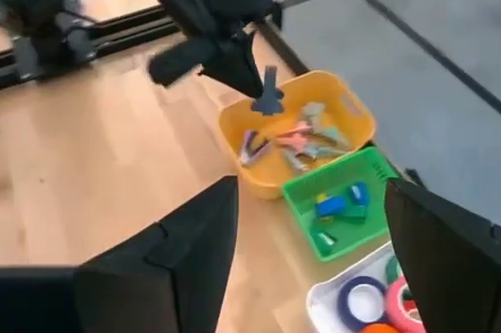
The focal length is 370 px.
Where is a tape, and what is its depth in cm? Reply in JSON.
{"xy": [362, 311], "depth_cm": 43.4}
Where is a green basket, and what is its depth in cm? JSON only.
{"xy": [364, 166], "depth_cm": 54.3}
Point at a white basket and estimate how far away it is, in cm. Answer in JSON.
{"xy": [369, 267], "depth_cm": 47.7}
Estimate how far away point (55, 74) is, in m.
0.65
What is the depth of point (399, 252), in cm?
9.6
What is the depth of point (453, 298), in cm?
7.2
